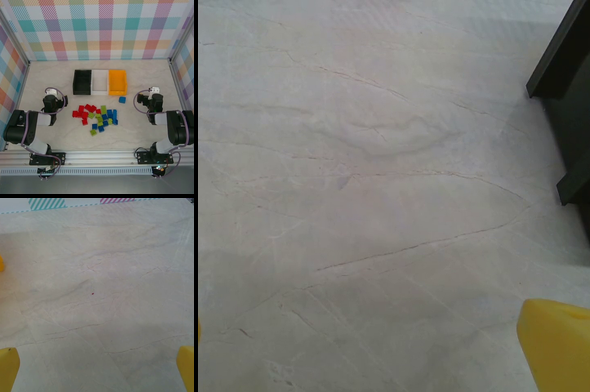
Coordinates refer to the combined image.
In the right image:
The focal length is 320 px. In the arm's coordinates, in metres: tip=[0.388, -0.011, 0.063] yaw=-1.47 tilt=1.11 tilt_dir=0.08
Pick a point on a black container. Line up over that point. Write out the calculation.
Black container: pixel (586, 123)
Spot straight below the gripper: (351, 353)
Gap right in the picture ≈ 0.126 m
Gap up in the picture ≈ 0.107 m
Picture right, in the arm's axes = (cos(yaw), sin(yaw)) = (cos(-1.47), sin(-1.47)) = (0.101, -0.995)
Picture up, in the arm's axes = (-sin(yaw), cos(yaw)) = (0.995, 0.101)
Move = gap right × picture right + gap up × picture up = 0.126 × (0.101, -0.995) + 0.107 × (0.995, 0.101) = (0.119, -0.115) m
Target = tip + move = (0.388, -0.011) + (0.119, -0.115) = (0.507, -0.126) m
Distance to move = √(0.119² + (-0.115)²) = 0.165 m
Lined up before moving (within 0.02 m)? 0.165 ≥ 0.02, so no
